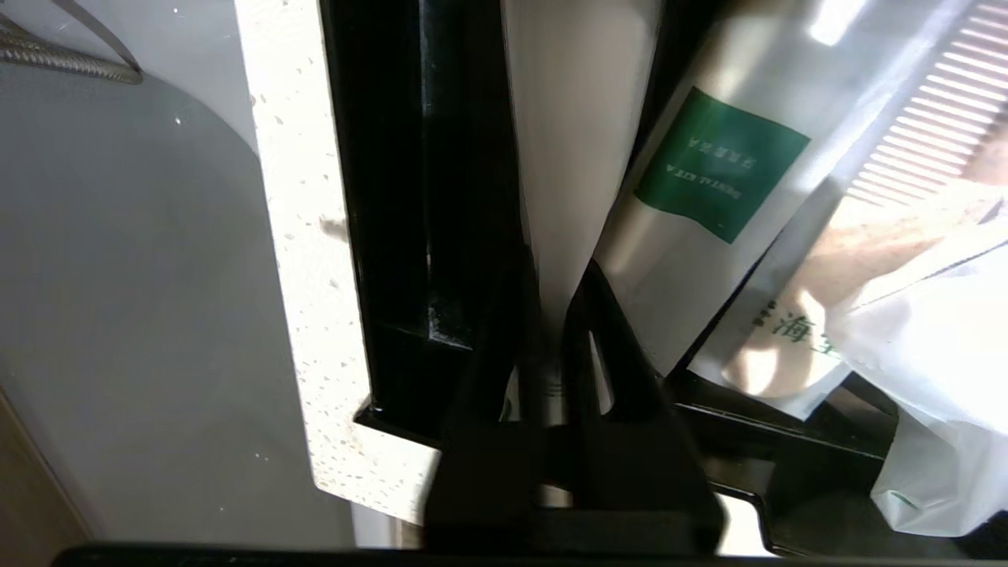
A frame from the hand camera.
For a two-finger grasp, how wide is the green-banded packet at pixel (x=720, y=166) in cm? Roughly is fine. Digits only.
3
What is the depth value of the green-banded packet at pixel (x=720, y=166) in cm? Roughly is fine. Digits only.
12
